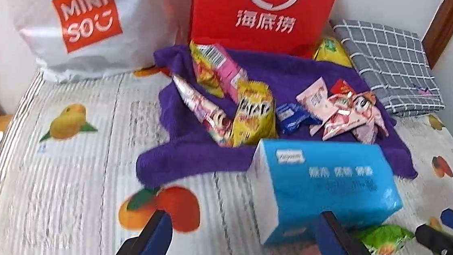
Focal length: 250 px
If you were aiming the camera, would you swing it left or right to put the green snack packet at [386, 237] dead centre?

right

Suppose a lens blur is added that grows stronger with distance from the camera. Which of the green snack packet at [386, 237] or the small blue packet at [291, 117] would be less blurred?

the green snack packet

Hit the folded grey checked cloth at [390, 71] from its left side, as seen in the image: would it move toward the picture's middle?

no

